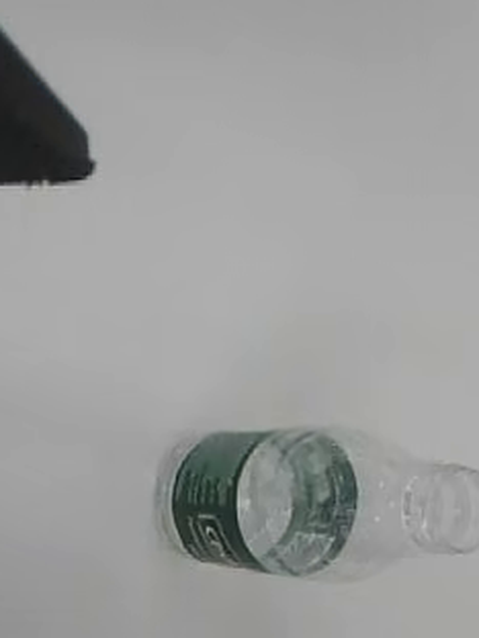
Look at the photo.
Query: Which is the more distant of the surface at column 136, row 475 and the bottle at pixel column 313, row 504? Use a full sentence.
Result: Checking the surface at column 136, row 475 against the bottle at pixel column 313, row 504, the farther from the camera turns out to be the surface at column 136, row 475.
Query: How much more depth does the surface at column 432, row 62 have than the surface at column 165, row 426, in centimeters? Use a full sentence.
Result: The depth of the surface at column 432, row 62 minus the depth of the surface at column 165, row 426 comes out to 11.3cm.
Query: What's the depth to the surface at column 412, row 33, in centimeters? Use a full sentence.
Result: The surface at column 412, row 33 appears at a camera distance of 56.6cm.
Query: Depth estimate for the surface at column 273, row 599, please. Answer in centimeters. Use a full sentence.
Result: The surface at column 273, row 599 appears at a camera distance of 47.8cm.
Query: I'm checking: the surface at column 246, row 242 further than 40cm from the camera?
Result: yes
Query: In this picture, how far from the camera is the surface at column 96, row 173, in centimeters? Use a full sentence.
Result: The depth of the surface at column 96, row 173 is 45.8cm.
